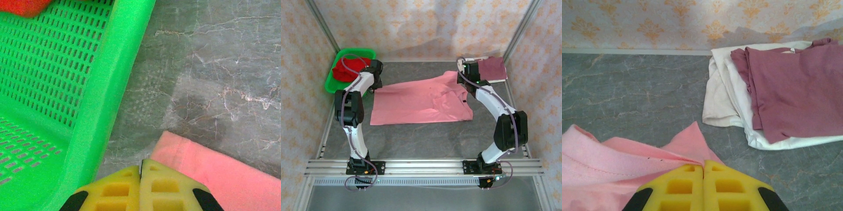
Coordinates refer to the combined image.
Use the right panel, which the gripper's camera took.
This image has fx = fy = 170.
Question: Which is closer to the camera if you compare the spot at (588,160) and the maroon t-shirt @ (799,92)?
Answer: The spot at (588,160)

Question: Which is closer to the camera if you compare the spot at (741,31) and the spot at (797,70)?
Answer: The spot at (797,70)

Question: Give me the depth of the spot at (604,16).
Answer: About 346 millimeters

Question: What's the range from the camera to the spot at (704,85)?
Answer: About 351 millimeters

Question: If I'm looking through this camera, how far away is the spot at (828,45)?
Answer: About 327 millimeters

